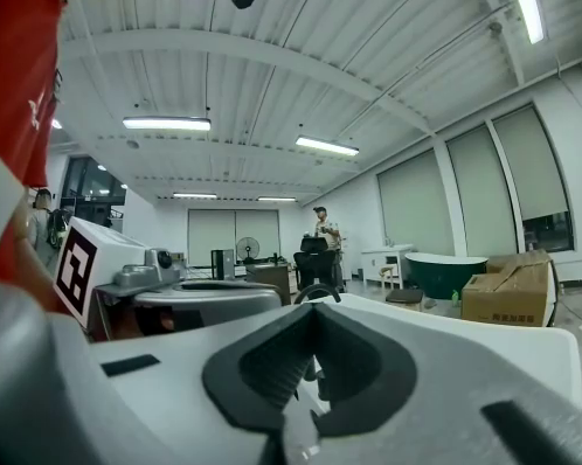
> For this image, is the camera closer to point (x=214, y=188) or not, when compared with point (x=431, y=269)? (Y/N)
N
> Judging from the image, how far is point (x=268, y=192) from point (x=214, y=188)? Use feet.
5.1 ft
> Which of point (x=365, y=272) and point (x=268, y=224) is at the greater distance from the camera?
Point (x=268, y=224)
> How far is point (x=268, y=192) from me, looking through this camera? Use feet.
17.2 ft
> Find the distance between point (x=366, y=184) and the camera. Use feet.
13.3 ft
